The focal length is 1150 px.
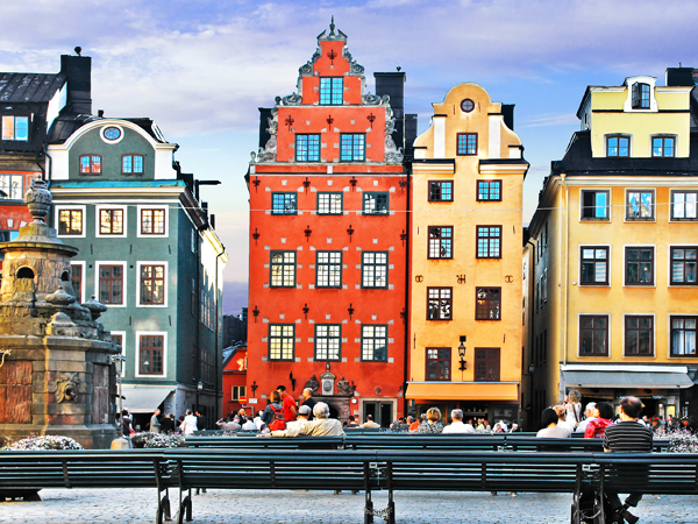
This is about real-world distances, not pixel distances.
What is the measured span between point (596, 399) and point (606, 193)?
852 cm

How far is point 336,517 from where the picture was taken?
14.4 metres

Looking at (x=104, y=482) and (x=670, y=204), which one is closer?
(x=104, y=482)

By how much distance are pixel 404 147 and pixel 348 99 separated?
17.5 feet

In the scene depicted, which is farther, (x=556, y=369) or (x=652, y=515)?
(x=556, y=369)

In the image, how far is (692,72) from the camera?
55.0 meters

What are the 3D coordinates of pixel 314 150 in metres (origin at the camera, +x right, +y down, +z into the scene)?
(-1.43, -4.66, 48.41)

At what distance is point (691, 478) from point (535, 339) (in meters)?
46.0

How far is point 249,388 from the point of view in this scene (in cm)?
4754

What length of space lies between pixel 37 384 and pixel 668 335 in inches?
1163

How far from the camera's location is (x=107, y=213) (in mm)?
49127

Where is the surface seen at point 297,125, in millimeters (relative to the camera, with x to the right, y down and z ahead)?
(-2158, -5713, 48310)

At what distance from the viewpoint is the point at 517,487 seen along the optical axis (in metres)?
12.7

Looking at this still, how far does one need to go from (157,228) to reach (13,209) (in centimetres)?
647

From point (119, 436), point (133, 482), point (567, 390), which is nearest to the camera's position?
point (133, 482)

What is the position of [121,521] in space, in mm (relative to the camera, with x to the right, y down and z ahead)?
(-2767, 3153, 14167)

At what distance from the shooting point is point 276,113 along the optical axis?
48376 millimetres

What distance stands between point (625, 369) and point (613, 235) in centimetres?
552

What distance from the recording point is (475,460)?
42.4 ft

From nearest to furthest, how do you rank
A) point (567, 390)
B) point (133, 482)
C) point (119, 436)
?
point (133, 482) → point (119, 436) → point (567, 390)

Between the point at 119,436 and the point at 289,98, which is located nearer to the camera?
the point at 119,436

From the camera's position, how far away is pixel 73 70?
56222mm

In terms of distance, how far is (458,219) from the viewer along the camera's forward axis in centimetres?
4770
